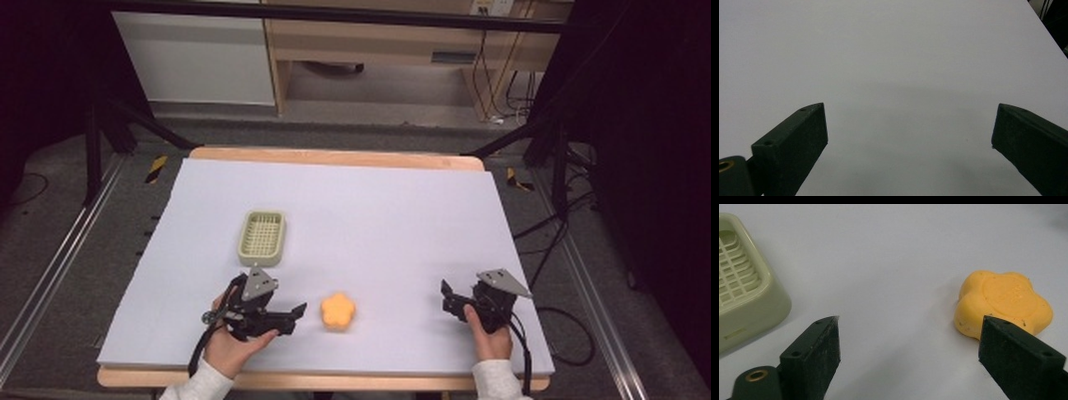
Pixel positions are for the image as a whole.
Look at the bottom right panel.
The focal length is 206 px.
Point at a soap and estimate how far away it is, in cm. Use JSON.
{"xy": [1003, 303], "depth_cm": 13.7}
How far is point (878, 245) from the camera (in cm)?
21.8
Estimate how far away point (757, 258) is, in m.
0.16
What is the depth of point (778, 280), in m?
0.19
